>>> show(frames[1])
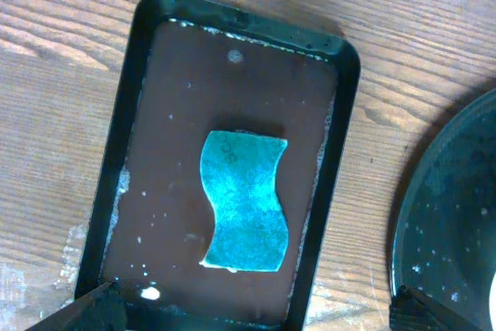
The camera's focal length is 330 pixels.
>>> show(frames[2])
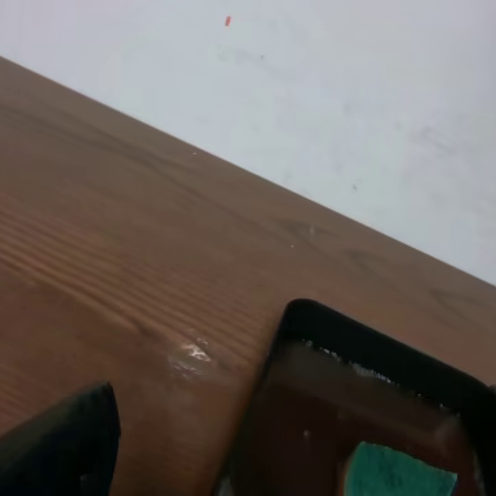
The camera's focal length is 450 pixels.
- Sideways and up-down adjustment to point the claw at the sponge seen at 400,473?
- right: 61mm / down: 165mm
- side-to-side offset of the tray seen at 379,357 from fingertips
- right: 64mm
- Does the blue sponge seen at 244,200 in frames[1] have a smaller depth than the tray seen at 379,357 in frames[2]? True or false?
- true
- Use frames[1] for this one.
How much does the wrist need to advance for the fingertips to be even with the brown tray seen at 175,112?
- 225mm
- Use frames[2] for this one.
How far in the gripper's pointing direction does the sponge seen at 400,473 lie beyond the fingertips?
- 109mm
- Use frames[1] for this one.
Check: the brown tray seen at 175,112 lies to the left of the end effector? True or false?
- true
